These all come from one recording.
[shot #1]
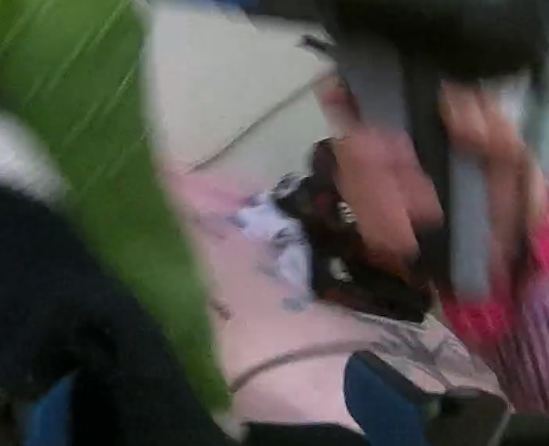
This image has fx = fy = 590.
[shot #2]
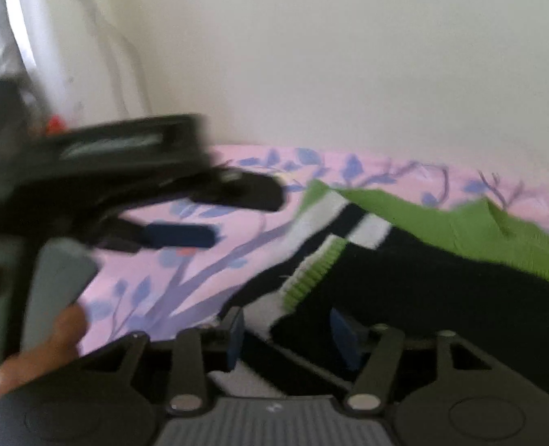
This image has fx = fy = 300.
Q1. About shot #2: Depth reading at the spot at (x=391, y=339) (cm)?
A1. 8.6 cm, roughly.

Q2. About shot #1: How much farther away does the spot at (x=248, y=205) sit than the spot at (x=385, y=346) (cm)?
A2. The spot at (x=248, y=205) is farther by 12.1 cm.

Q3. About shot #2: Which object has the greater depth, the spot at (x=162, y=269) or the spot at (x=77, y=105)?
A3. The spot at (x=77, y=105) lies farther out.

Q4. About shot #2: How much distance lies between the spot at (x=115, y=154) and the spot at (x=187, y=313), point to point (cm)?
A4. Roughly 14.7 cm in a straight line.

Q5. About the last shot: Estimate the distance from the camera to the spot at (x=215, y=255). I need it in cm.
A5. Looks like 27.4 cm.

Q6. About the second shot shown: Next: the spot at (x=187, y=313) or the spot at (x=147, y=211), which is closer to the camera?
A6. The spot at (x=187, y=313), I think.

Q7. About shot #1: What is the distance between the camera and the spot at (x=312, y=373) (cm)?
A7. Its depth is about 44.7 cm.

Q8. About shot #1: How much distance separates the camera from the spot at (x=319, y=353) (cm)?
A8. Estimated at 48.5 cm.

